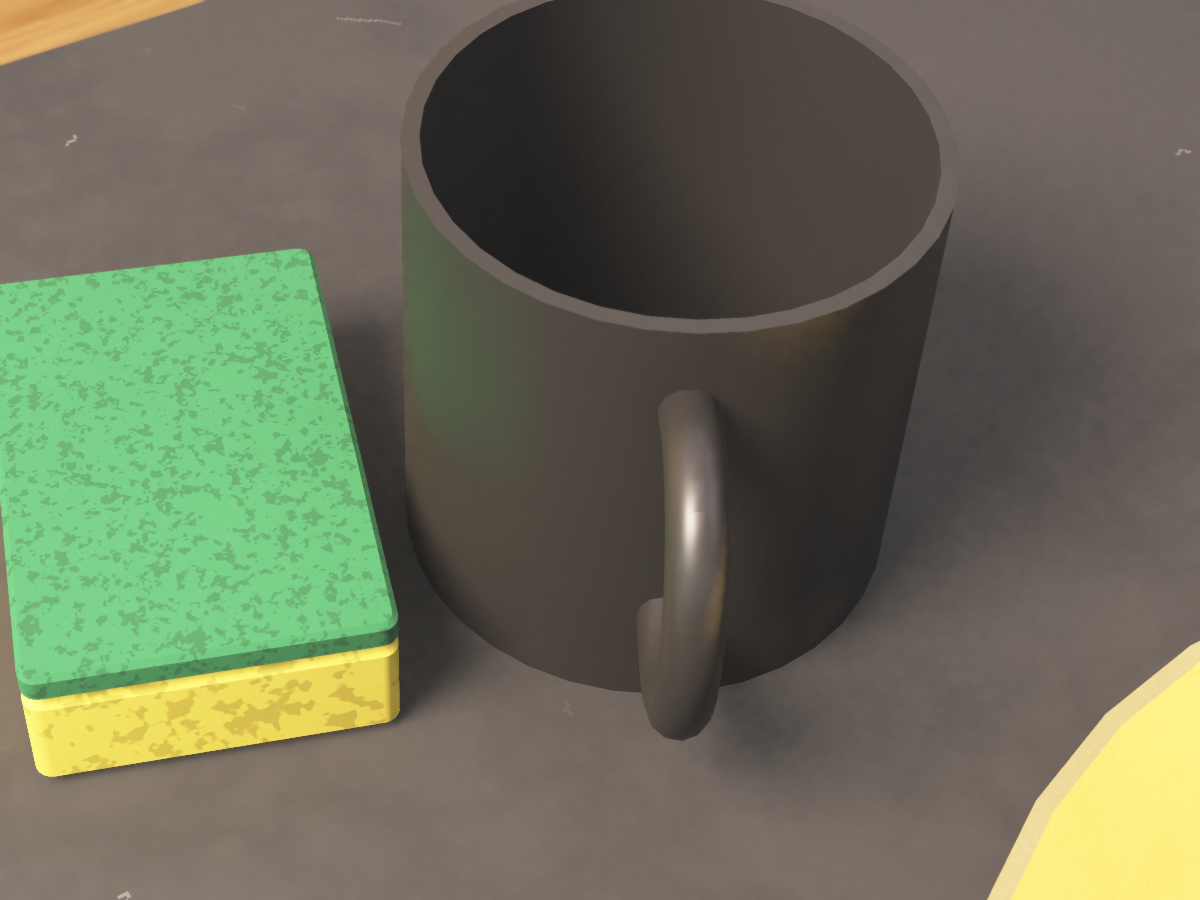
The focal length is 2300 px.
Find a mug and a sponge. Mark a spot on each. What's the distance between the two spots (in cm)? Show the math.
Mug: at (589, 400), depth ≈ 35.7 cm
Sponge: at (186, 515), depth ≈ 39.3 cm
Offset across the image ≈ 7.1 cm
Depth offset = 39.3 − 35.7 = 3.6 cm
Straight-line distance = √(offset across the image² + depth offset²) = √(7.1² + 3.6²) = 8.0 cm
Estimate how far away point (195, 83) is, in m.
0.519
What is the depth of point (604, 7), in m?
0.405
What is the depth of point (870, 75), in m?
0.397
